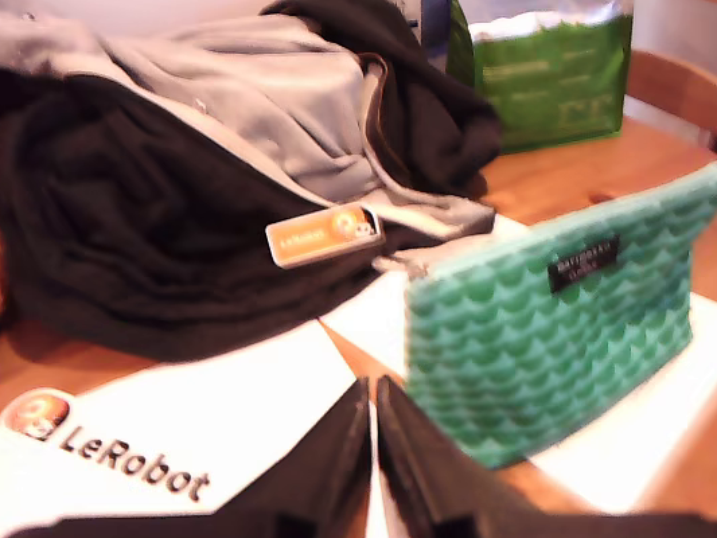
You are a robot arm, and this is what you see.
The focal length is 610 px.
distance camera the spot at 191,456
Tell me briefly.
Roughly 389 mm.
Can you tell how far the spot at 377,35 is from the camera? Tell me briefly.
Roughly 589 mm.
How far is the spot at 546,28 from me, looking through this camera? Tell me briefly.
Close to 589 mm.
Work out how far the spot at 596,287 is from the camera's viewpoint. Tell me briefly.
352 mm from the camera.
